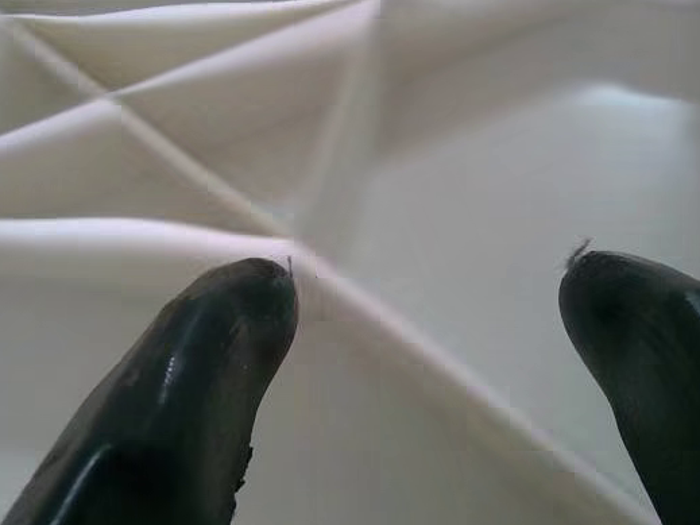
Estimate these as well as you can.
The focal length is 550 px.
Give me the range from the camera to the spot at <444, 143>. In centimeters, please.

16.2

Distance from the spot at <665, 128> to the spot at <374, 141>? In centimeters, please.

8.2

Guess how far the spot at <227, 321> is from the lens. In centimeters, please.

7.5

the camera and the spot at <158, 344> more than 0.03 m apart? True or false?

True.

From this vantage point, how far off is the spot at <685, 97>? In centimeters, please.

15.0

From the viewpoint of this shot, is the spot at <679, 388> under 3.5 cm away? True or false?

False.

